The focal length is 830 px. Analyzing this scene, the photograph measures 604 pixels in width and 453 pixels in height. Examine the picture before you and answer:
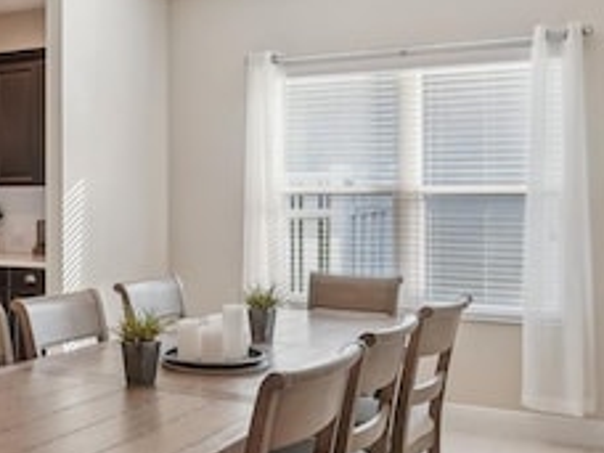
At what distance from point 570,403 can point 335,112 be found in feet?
6.74

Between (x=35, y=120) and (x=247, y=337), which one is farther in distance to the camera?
(x=35, y=120)

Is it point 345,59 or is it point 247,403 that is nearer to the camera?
point 247,403

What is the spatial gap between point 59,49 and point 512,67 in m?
2.46

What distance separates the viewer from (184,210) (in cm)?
543

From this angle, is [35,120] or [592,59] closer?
[592,59]

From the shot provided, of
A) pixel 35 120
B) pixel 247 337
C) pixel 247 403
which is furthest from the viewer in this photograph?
pixel 35 120

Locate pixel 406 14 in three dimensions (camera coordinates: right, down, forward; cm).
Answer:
(58, -122, 487)

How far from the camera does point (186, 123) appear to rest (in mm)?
5419

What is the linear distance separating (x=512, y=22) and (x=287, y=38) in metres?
1.32

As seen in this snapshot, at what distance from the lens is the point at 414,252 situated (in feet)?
16.0

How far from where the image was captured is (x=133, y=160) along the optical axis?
5.07 metres

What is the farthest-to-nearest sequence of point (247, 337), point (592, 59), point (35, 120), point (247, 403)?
point (35, 120), point (592, 59), point (247, 337), point (247, 403)

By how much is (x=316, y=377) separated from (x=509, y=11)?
335cm

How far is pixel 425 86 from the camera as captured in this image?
4846 mm

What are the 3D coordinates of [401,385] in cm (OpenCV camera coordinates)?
(32, 53, 286)

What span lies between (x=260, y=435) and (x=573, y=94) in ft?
10.7

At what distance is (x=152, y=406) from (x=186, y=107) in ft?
11.6

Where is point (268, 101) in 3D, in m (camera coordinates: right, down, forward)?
(-0.22, -0.77, 5.12)

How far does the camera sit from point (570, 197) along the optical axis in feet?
14.6

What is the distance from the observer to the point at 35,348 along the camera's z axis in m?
2.76

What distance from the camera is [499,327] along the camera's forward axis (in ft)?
15.6

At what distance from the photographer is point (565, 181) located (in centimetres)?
446
